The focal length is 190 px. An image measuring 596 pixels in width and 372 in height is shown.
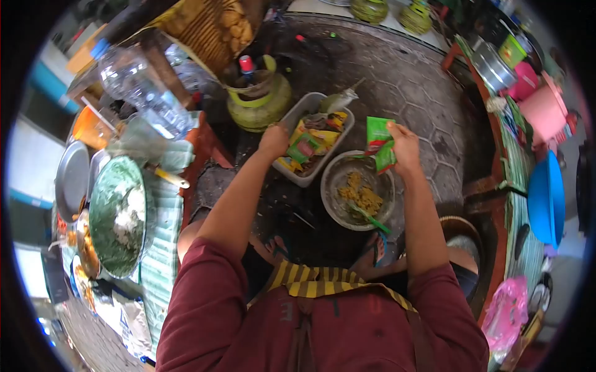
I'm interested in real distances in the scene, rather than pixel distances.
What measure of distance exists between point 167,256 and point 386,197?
0.72m

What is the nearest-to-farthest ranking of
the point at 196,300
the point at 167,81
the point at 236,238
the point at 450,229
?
the point at 196,300 < the point at 236,238 < the point at 167,81 < the point at 450,229

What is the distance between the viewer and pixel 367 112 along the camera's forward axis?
2.696 ft

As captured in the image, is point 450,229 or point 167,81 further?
point 450,229

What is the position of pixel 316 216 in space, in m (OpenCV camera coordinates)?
(0.055, 0.102, 0.678)

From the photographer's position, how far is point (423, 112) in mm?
795

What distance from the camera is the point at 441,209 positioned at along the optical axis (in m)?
0.71

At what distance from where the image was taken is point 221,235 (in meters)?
0.28

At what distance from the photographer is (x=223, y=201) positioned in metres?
0.31

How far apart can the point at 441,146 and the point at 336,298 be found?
0.92m

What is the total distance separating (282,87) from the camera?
0.60m

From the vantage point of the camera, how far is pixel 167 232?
36.3 cm

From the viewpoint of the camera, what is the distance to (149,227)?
1.001ft

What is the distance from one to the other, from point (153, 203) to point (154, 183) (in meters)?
0.07

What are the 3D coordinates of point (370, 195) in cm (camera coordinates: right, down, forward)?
(26.3, 3.0, 69.3)

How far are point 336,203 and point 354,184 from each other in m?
0.10

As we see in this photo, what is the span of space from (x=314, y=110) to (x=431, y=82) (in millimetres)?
849

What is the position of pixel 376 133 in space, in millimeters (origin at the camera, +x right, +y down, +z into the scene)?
(161, -117, 374)

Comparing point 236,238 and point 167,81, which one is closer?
point 236,238

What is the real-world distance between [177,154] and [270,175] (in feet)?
1.24

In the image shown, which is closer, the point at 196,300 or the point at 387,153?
the point at 196,300

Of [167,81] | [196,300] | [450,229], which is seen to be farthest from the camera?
[450,229]

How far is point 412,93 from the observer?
2.703ft
